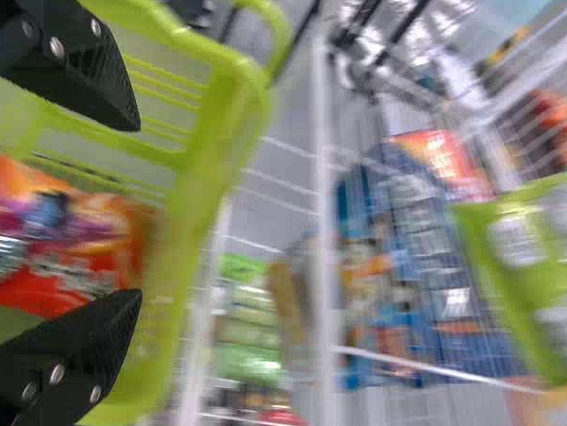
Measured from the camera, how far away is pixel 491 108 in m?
0.469

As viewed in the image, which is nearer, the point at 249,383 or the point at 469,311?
the point at 469,311

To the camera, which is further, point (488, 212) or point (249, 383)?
point (249, 383)

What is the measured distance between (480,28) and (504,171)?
7.799 ft

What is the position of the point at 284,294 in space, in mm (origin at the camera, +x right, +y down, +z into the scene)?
(1, 106, 488)

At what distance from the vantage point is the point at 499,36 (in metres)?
2.134

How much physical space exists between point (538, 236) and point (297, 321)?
0.273m

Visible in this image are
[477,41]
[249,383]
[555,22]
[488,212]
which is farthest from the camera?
[477,41]

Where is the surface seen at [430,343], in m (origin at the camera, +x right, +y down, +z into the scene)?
(0.135, 0.120, 0.341)

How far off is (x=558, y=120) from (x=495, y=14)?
144.8 cm

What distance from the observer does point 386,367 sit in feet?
1.208

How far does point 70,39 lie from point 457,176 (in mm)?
388

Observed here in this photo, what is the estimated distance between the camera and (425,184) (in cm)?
39.6

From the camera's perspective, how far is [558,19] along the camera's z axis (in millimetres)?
1493

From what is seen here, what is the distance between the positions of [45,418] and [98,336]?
2.9cm

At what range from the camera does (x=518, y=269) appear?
0.274 m

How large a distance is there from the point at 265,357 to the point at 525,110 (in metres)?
1.150

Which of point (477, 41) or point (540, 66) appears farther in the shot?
point (477, 41)

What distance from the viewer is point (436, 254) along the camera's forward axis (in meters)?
0.368

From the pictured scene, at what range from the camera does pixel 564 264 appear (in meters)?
0.256

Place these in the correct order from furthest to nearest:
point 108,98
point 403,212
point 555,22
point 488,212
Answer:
1. point 555,22
2. point 403,212
3. point 488,212
4. point 108,98

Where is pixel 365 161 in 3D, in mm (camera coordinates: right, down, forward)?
(98, -61, 444)

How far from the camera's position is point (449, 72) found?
197.1 cm
